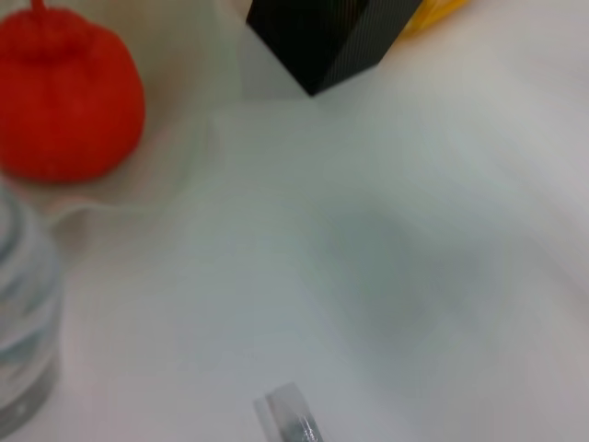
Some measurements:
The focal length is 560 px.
> how far away is pixel (39, 195) from the camera in this shot
Give it in inches.
10.6 inches
> By how much does the camera's distance to pixel (492, 366) exceed its distance to pixel (252, 347) (inches)?
1.7 inches
> How far is pixel (492, 366) away from pixel (252, 347) (inches)?
5.5 inches
> How far off is pixel (20, 140) from whoever took this picture (inches)?
9.7 inches
> What's the z-distance of pixel (415, 276) from the camera (inches)?
12.8 inches
> What distance is pixel (45, 20) from the camera at (inches)?
9.2 inches
